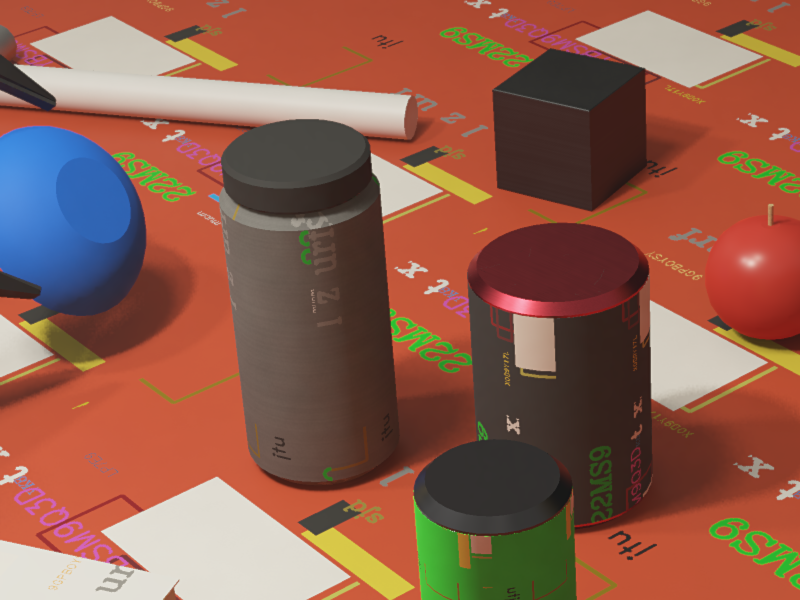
What's the depth of the can seen at (567, 357) in this frame in inches?
=> 36.4 in
Compute the depth of point (452, 283) in camera coordinates. Measure in inches.
=> 45.5 in
i need the depth for the cube seen at (570, 128)
Measure in inches.
=> 47.0 in
What's the distance from my viewpoint to the bowl seen at (68, 220) in inches?
=> 42.2 in
Quick one: point (348, 19) or the jar seen at (310, 300), which is farther out from the camera?
=> Point (348, 19)
Please report the distance between the lens and point (768, 338). Measure in inches.
=> 42.5 in
How far away does point (209, 196) sit from the point where this was shot in inches?
=> 49.4 in
